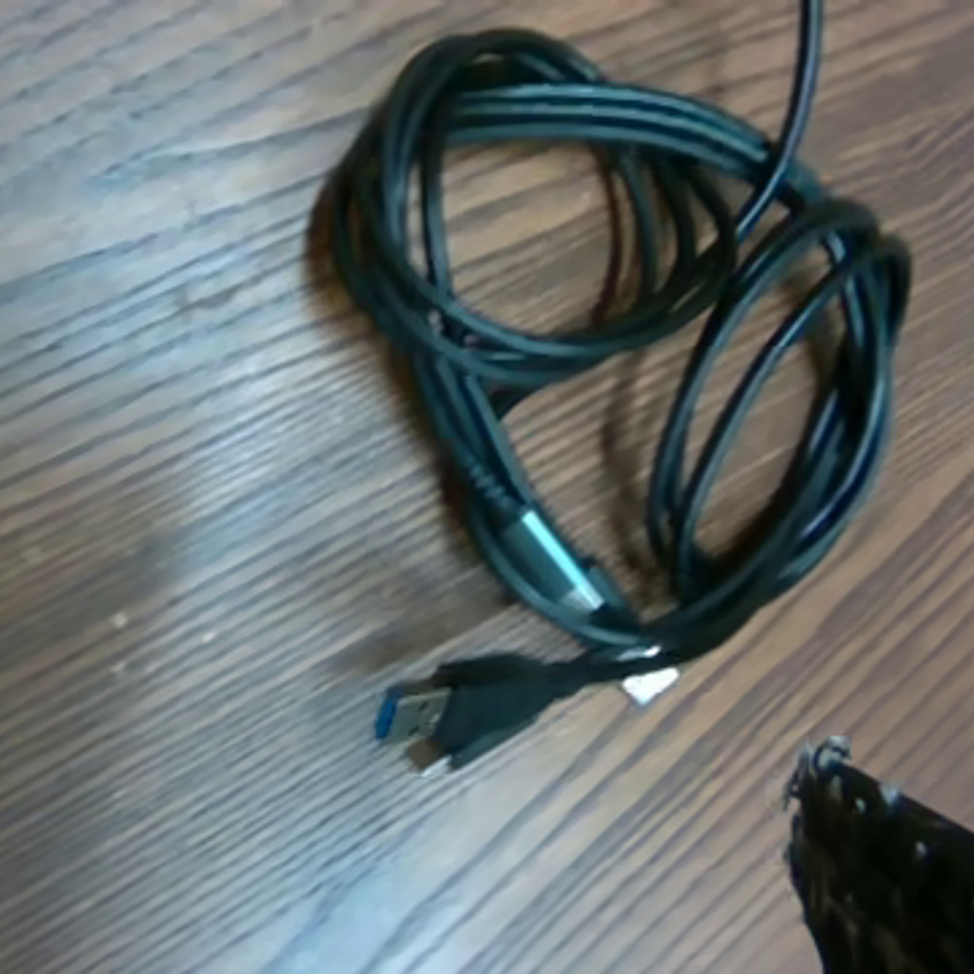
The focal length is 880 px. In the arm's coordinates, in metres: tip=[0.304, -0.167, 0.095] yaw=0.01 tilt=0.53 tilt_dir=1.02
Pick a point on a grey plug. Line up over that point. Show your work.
Grey plug: at (553, 564)
Spot straight below the gripper: (232, 631)
Gap right in the image ~ 0.067 m
Gap up in the image ~ 0.016 m
Image right, in the arm's axes = (cos(yaw), sin(yaw)) = (cos(0.01), sin(0.01)) = (1.000, 0.010)
Image up, in the arm's axes = (-sin(yaw), cos(yaw)) = (-0.010, 1.000)
Move = gap right * image right + gap up * image up = 0.067 * (1.000, 0.010) + 0.016 * (-0.010, 1.000) = (0.067, 0.017) m
New position = tip + move = (0.304, -0.167) + (0.067, 0.017) = (0.371, -0.150) m
Length of the move = sqrt(0.067**2 + 0.017**2) = 0.069 m
Lined up before moving (within 0.02 m)? 0.069 >= 0.02, so no
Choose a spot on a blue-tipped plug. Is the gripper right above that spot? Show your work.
Blue-tipped plug: at (431, 729)
Spot straight below the gripper: (232, 631)
Gap right in the image ~ 0.033 m
Gap up in the image ~ -0.013 m
Image right, in the arm's axes = (cos(yaw), sin(yaw)) = (cos(0.01), sin(0.01)) = (1.000, 0.010)
Image up, in the arm's axes = (-sin(yaw), cos(yaw)) = (-0.010, 1.000)
Move = gap right * image right + gap up * image up = 0.033 * (1.000, 0.010) + (-0.013) * (-0.010, 1.000) = (0.033, -0.013) m
New position = tip + move = (0.304, -0.167) + (0.033, -0.013) = (0.337, -0.180) m
Length of the move = sqrt(0.033**2 + (-0.013)**2) = 0.035 m
Lined up (within 0.02 m)? 0.035 >= 0.02, so no
